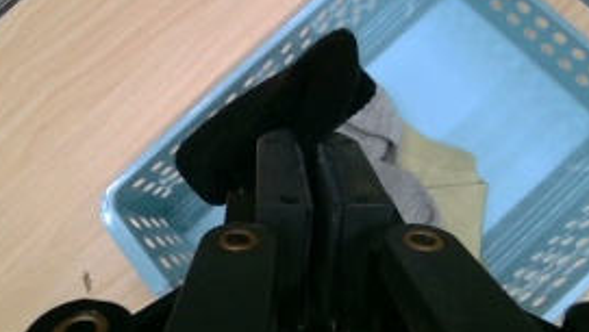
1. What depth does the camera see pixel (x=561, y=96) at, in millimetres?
338 millimetres
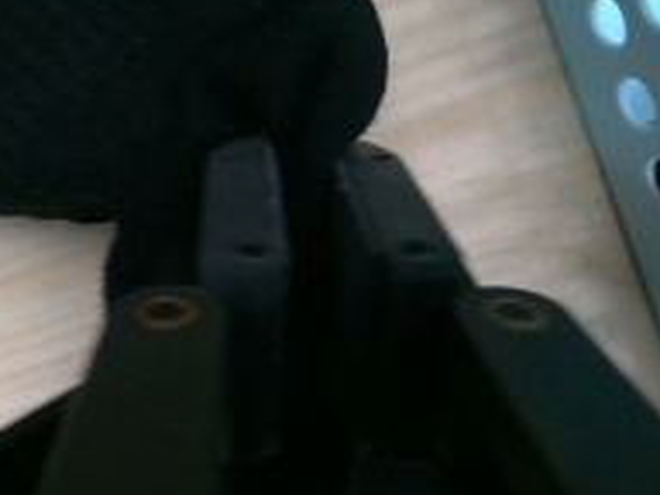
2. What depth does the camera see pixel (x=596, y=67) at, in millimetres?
143 millimetres
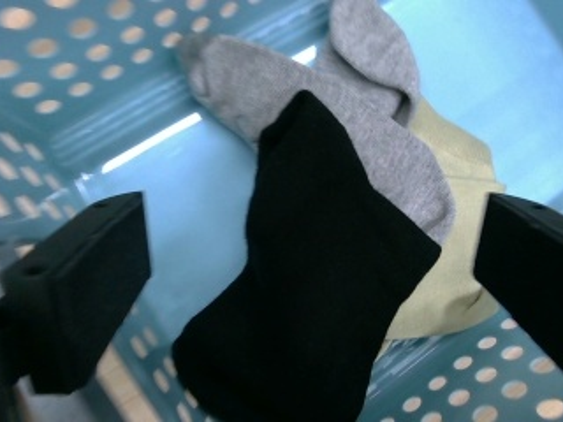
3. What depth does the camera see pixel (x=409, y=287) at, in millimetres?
157 millimetres
